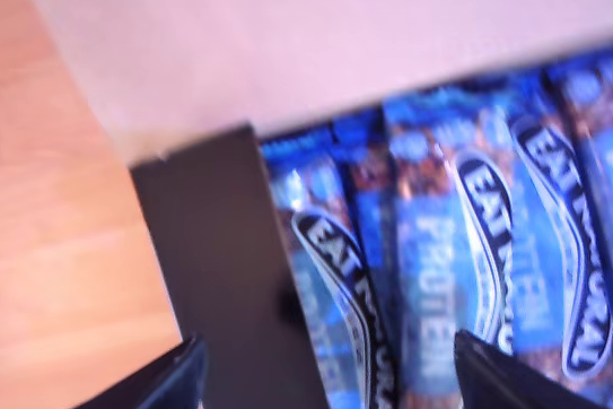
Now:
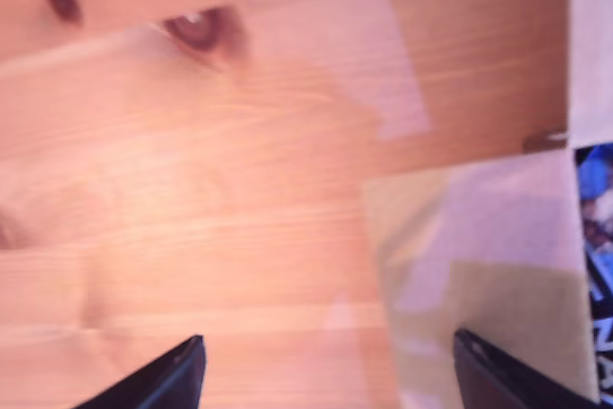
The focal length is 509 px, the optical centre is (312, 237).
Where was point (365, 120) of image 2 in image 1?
[90, 169]
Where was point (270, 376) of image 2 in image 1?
[40, 407]
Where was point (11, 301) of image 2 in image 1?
out of view
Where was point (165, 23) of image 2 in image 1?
out of view
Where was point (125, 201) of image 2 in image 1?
out of view
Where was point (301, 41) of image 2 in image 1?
[31, 110]
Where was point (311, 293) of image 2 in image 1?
[66, 323]
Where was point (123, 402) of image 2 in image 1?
on the gripper
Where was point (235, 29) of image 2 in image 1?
out of view
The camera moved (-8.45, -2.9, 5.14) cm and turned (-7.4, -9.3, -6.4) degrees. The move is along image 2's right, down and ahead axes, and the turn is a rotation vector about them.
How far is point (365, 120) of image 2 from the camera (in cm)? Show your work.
Same point in image 1: (90, 169)
Lens distortion: small
With the camera's turn undone = (90, 169) rotated by (7.4, 9.3, 6.4) degrees = (190, 87)
Shift in x = 190 - 365 = -175 px
Pixels from centre = 190 - 312 = -122 px
Depth = (focal length * move right - pixels from centre * move ahead) / shift = (509 * (-8.45) - (-122) * 5.14) / (-175) = (-4301.05 - (-627.08)) / (-175) = -3673.97 / (-175) = 21.0 cm
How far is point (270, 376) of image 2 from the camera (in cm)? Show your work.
Same point in image 1: (40, 407)
Lens distortion: small
With the camera's turn undone = (40, 407) rotated by (7.4, 9.3, 6.4) degrees = (133, 304)
Shift in x = 133 - 270 = -137 px
Pixels from centre = 133 - 312 = -179 px
Depth = (focal length * move right - pixels from centre * move ahead) / shift = (509 * (-8.45) - (-179) * 5.14) / (-137) = (-4301.05 - (-920.06)) / (-137) = -3380.99 / (-137) = 24.7 cm
